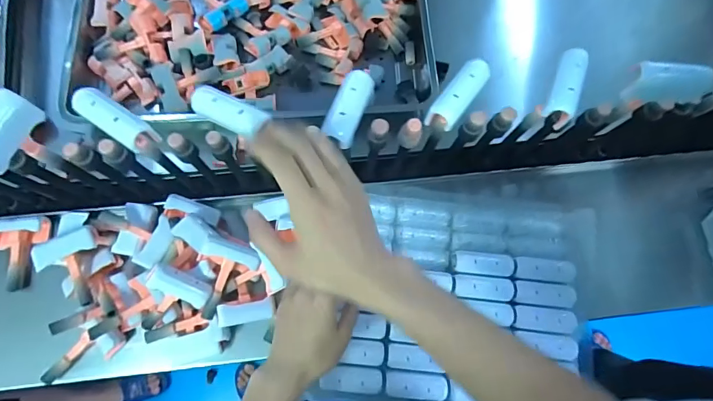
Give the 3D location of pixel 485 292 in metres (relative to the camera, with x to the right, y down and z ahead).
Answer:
(0.171, 0.121, 0.536)

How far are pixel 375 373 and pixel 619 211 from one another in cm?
49.6

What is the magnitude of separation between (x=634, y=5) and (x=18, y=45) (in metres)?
1.46

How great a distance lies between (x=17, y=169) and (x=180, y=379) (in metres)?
1.13

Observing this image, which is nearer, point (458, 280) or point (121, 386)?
point (458, 280)

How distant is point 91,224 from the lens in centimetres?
59.8

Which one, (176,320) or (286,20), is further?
(286,20)

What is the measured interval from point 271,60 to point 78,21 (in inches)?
13.15

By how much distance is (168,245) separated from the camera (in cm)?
58.3

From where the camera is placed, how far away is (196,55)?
66.4cm

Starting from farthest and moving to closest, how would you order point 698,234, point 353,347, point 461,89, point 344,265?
point 698,234, point 353,347, point 461,89, point 344,265

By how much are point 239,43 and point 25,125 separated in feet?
1.25

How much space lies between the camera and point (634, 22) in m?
1.14

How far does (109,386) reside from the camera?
4.124 feet

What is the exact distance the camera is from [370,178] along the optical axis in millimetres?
604

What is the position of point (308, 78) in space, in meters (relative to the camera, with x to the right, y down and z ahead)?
(-0.081, -0.207, 0.688)

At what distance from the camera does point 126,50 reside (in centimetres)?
67.4

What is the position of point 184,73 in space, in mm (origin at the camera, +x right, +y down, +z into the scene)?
(-281, -208, 662)

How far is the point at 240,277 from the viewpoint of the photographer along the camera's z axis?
22.07 inches

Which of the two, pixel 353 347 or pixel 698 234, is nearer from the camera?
pixel 353 347

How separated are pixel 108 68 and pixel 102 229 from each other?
0.893 ft

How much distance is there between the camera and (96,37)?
2.322 ft

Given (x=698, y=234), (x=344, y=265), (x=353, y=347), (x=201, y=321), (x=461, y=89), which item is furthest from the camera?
(x=698, y=234)
